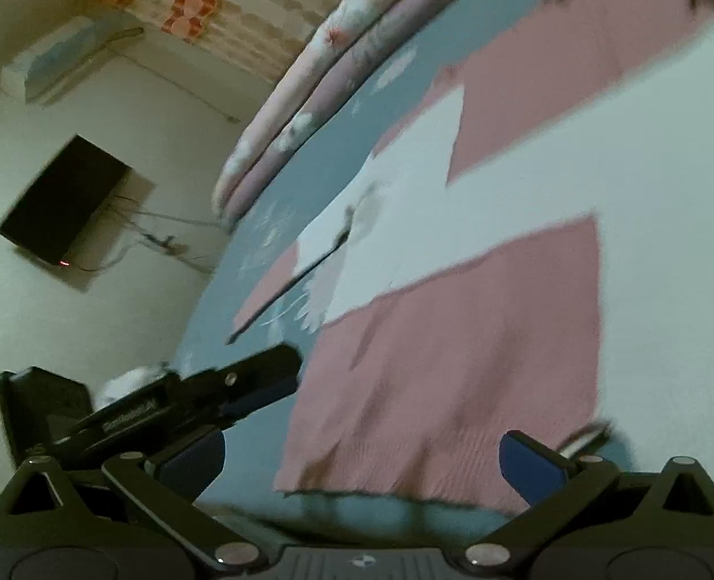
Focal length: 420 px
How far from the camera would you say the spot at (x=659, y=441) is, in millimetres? about 123 mm
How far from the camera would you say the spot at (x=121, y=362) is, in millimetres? about 1798 mm
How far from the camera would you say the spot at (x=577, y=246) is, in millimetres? about 212 mm
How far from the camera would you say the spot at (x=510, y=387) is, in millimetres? about 204 mm
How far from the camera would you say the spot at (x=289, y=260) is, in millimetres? about 687 mm
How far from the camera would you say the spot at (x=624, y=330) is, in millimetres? about 163 mm
